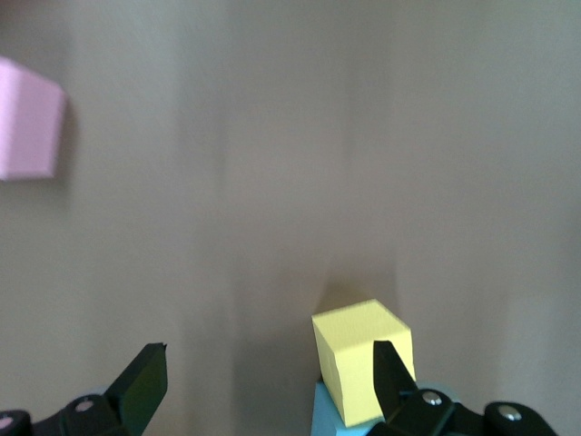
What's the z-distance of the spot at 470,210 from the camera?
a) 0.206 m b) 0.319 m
b
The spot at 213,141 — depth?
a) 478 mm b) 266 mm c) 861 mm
b
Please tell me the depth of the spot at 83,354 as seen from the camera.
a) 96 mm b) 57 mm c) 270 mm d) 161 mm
c
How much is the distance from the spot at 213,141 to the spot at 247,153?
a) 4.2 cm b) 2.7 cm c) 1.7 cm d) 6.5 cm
b
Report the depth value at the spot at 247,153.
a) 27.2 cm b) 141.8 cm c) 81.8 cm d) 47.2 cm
a
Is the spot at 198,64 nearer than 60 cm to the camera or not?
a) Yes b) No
a
